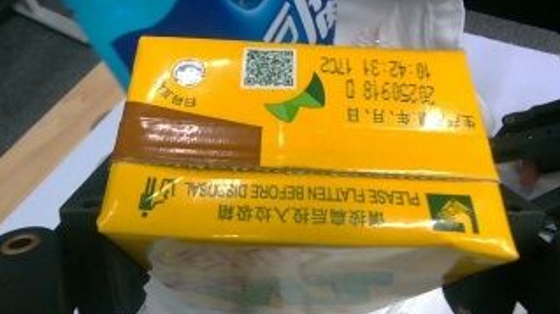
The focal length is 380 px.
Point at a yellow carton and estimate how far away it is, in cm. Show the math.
Pixel: (304, 199)
Edges: (112, 170), (497, 188)
Apparent span = sqrt((497 - 112)**2 + (188 - 170)**2) = 385 px
True span ~ 6.1 cm
Depth = focal length * true span / apparent span = 380 * 6.1 / 385 = 6.0 cm
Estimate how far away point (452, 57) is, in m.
0.07
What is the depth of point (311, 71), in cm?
6.8
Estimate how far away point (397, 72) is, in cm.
6.8
